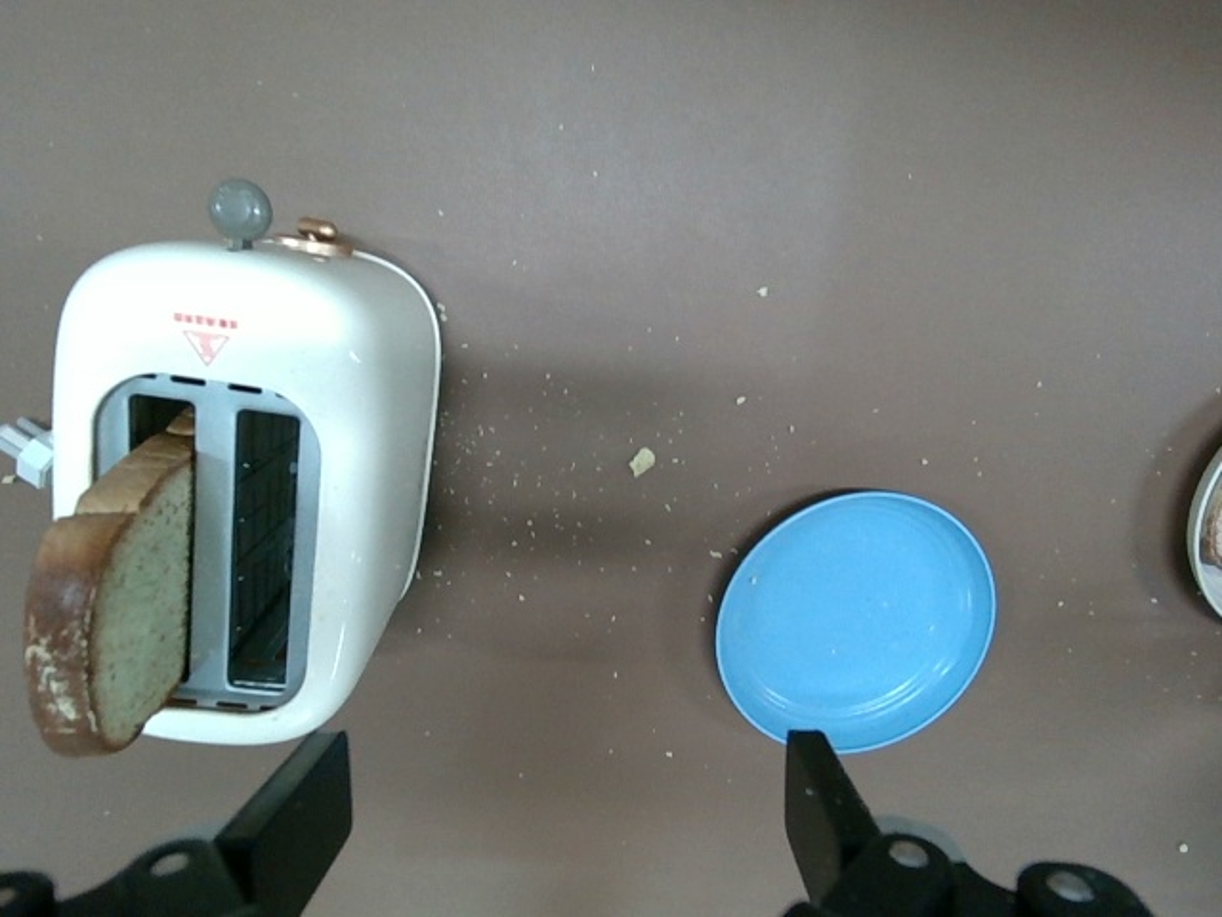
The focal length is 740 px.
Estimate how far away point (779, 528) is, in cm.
47.6
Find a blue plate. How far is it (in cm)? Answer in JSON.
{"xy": [854, 618], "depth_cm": 52.4}
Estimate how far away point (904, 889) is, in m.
0.096
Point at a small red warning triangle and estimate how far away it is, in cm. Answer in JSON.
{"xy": [205, 346], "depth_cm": 28.7}
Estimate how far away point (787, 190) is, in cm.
44.7
